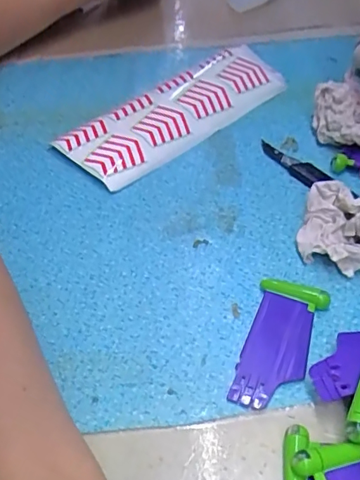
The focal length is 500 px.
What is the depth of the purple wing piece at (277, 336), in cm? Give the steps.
Edge pixels: (298, 283), (261, 410)
Actual span ≈ 8.0 cm
Span in pixels = √((298 - 261)² + (410 - 283)²) = 132 px
Depth = focal length · actual span / span in pixels = 500 · 8.0 / 132 = 30.3 cm
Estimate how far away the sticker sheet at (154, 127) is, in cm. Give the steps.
Edge pixels: (82, 167), (272, 67)
Actual span ≈ 20.1 cm
Span in pixels = √((272 - 82)² + (167 - 67)²) = 215 px
Depth = focal length · actual span / span in pixels = 500 · 20.1 / 215 = 46.7 cm
